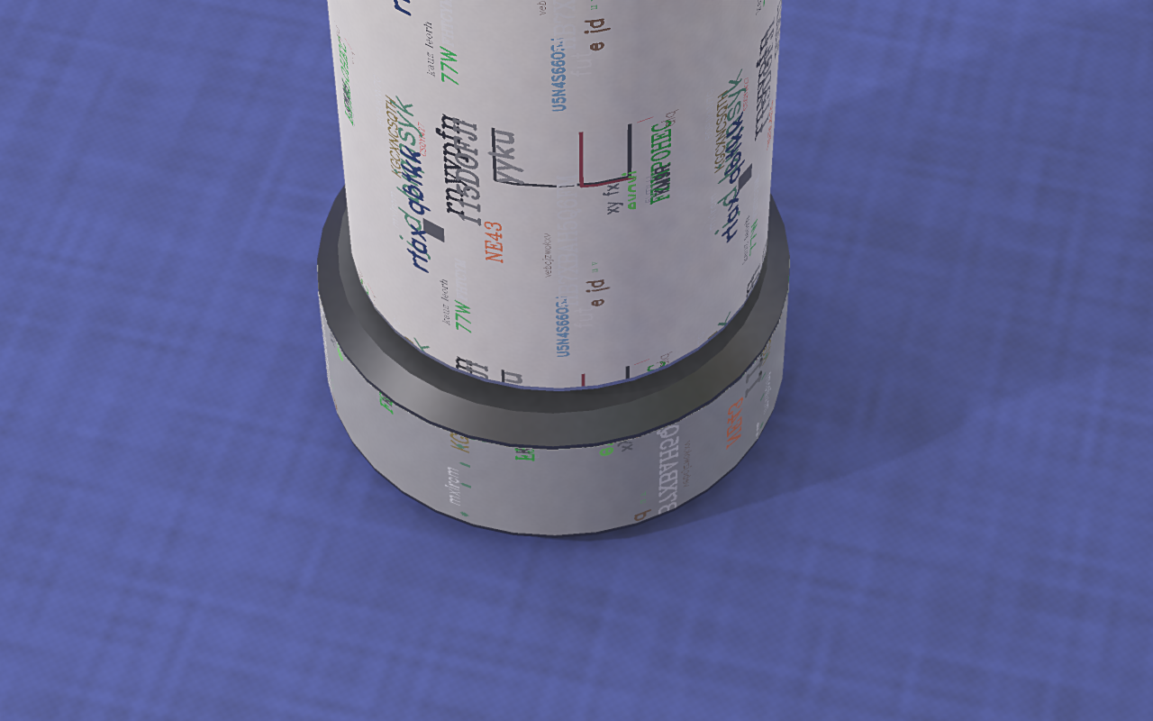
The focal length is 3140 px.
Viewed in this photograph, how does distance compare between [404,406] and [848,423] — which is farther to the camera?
[848,423]

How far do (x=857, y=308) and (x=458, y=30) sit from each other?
150mm

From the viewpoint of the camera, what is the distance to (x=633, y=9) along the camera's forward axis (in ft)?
1.532

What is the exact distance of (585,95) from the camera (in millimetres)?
479

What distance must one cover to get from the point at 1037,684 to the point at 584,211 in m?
0.120

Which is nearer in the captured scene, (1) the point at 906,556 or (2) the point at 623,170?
(2) the point at 623,170

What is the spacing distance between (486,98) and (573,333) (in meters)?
0.057

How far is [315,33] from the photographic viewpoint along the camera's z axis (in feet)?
2.112

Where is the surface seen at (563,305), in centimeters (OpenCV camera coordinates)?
(-0.2, -0.9, 51.7)

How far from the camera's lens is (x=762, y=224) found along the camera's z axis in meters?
0.540

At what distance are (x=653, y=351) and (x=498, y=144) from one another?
0.060 metres

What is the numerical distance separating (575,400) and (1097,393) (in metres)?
0.107

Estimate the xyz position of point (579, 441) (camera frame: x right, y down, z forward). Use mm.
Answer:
(1, 14, 538)

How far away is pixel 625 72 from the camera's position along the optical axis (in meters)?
0.477

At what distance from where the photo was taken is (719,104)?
0.496m

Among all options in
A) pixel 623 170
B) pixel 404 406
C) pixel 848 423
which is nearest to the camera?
pixel 623 170

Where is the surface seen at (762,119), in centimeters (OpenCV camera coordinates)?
(3.0, -4.0, 51.5)

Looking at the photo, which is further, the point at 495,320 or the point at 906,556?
the point at 906,556

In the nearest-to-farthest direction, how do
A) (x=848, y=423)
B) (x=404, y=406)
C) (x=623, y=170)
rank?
1. (x=623, y=170)
2. (x=404, y=406)
3. (x=848, y=423)

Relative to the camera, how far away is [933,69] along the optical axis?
0.636 m

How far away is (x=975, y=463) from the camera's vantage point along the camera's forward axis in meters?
0.574

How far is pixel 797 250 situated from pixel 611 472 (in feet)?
0.266

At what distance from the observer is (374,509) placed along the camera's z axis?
1.864ft
